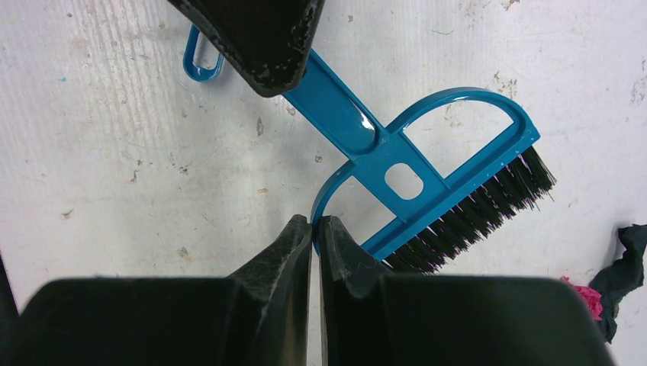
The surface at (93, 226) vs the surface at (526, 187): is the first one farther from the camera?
yes

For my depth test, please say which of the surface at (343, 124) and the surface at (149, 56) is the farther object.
surface at (149, 56)

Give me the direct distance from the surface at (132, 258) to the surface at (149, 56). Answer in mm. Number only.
125

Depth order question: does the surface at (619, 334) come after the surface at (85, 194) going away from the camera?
yes

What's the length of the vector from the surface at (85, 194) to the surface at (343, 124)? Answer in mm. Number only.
168

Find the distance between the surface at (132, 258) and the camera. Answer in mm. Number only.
209

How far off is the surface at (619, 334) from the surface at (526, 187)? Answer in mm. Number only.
346

